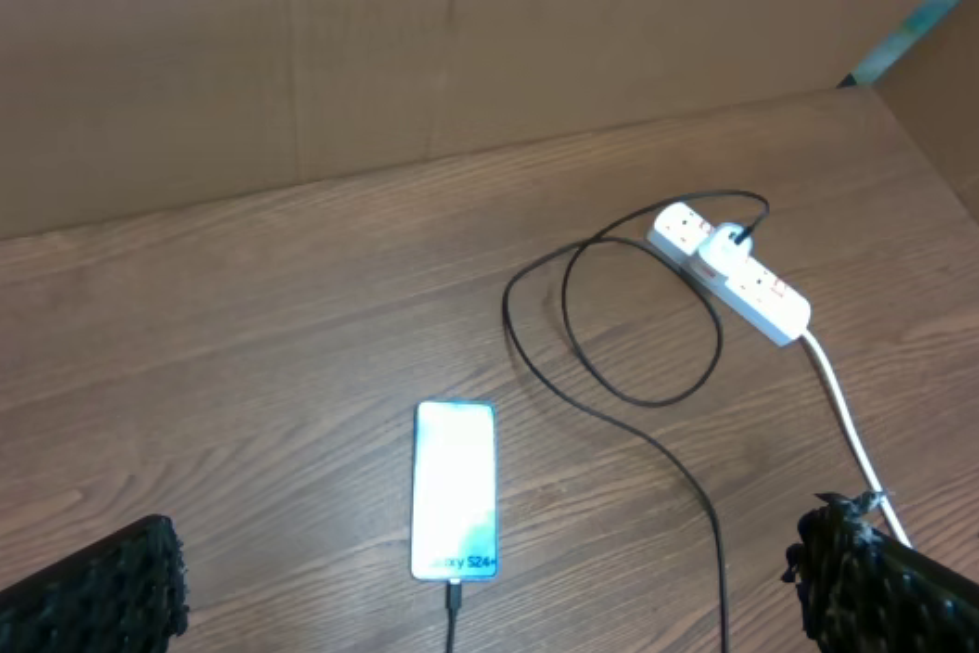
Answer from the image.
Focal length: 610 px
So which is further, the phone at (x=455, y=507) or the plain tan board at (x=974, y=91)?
plain tan board
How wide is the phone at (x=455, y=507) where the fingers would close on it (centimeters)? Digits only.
7.4
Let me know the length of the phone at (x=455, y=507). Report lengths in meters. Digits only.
0.158
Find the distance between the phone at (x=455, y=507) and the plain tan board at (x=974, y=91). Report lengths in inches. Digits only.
35.9
